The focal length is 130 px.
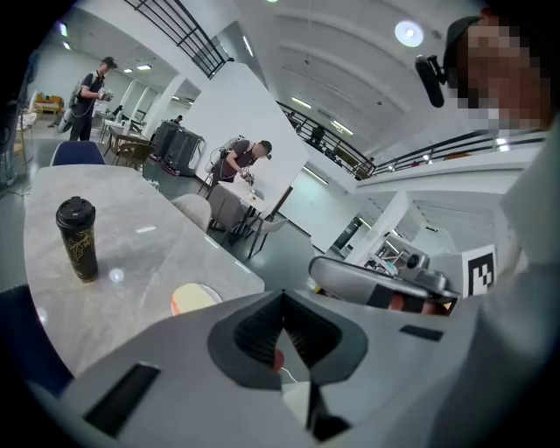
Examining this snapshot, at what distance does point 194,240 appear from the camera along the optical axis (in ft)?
1.65

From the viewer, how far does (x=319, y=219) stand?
3599mm

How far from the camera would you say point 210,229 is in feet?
6.06

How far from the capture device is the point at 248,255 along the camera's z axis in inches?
72.39

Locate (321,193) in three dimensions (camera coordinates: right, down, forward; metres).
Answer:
(1.166, -0.834, 3.478)

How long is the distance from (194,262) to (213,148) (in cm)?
329.5

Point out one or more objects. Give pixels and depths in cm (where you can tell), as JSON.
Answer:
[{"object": "cup", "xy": [78, 238]}, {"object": "plate", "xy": [212, 294], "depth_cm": 34.2}]

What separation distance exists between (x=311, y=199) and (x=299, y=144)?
57.30 inches

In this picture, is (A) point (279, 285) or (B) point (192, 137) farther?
(B) point (192, 137)

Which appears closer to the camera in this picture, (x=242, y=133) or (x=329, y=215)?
(x=242, y=133)

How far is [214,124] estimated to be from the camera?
101.40 inches

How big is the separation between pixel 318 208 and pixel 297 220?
66.3cm

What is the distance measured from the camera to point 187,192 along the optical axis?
7.666 feet

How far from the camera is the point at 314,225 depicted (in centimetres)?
364.4

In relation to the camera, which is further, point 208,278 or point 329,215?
point 329,215

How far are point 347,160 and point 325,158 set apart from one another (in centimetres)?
73.7

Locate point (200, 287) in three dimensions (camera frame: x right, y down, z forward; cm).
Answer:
(-23.1, 18.8, 33.6)

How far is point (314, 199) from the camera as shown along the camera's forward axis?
3.51m
